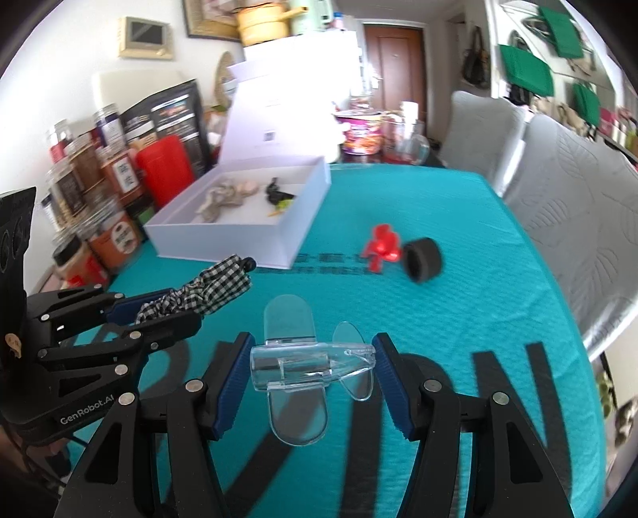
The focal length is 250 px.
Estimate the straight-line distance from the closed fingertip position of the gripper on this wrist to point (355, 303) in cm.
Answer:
10.2

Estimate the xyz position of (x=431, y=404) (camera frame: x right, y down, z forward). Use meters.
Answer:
(0.039, 0.044, 0.066)

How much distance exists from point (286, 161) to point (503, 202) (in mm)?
378

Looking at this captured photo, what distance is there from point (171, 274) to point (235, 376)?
26.4 centimetres

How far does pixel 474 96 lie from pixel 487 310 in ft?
3.035

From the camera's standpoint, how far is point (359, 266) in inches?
10.17

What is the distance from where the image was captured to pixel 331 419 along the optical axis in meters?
0.150

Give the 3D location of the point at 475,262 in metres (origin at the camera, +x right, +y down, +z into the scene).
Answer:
(0.185, -0.011, 0.237)

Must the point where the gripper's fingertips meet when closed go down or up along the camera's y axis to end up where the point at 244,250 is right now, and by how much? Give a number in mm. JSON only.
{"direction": "up", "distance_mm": 60}

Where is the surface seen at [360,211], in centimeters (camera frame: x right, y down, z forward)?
(6.6, -8.6, 33.5)

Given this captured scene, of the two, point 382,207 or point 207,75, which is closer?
point 382,207

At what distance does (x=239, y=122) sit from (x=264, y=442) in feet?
1.714

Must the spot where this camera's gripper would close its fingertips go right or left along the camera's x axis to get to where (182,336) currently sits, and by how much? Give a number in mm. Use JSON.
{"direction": "left", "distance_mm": 86}

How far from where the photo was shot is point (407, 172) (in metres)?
0.404

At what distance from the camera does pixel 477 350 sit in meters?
0.166

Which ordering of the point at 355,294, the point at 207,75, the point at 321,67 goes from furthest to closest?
the point at 207,75 > the point at 321,67 > the point at 355,294

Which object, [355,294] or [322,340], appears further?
[355,294]

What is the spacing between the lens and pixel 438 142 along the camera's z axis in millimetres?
2834

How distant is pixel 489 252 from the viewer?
0.791 feet

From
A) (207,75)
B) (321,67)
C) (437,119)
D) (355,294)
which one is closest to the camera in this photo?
(355,294)

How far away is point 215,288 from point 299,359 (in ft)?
0.270

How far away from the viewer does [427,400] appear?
68 mm

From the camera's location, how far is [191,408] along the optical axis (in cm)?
6.2

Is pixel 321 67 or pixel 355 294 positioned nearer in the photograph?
pixel 355 294

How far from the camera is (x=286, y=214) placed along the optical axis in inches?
9.78

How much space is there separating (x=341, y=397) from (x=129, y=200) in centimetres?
43.6

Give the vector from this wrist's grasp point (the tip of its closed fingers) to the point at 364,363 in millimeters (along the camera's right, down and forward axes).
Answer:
(23, 6, -22)
